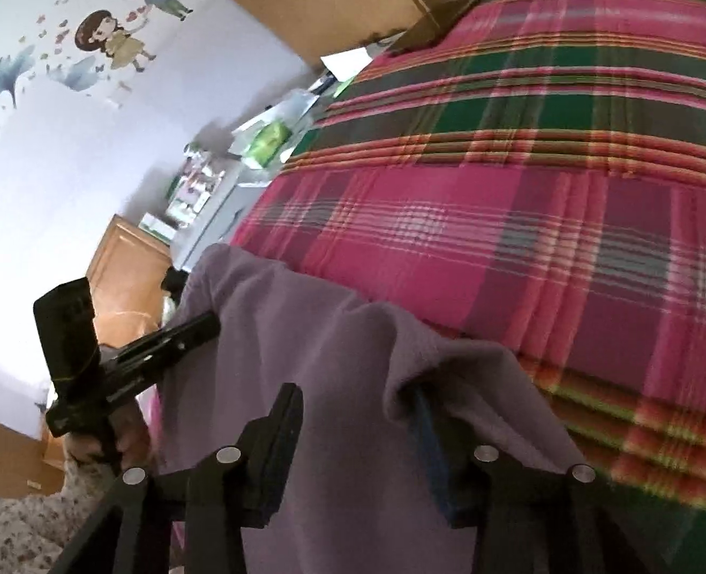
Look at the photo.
Q: In this picture, how far from the camera is the spot at (172, 111)? Roughly is fine. Tell me briefly.
A: Its depth is about 113 centimetres.
Q: Give the depth of the spot at (533, 508) relative to the camera. Roughly is fine. Tell me briefly.
A: About 6 centimetres from the camera.
Q: Looking at this photo, what's the depth of the spot at (162, 361)? Roughly is fine. Tell me briefly.
A: Estimated at 21 centimetres.
Q: Please estimate how far the spot at (107, 366) lies from the spot at (533, 508). Roughly is fine. Tell me briefly.
A: Around 29 centimetres, point to point.
Q: I need to know which is nearer the camera, the spot at (107, 366) or the spot at (201, 105). Tell me briefly.
A: The spot at (107, 366) is nearer.
Q: In terms of distance to the camera, which is greater: the spot at (195, 311) or the spot at (534, 185)? Tell me briefly.
A: The spot at (195, 311) is further away.
Q: How far is it from the spot at (172, 111) over to the spot at (195, 311)? Roughly is fine. Tell me briefly.
A: About 132 centimetres.
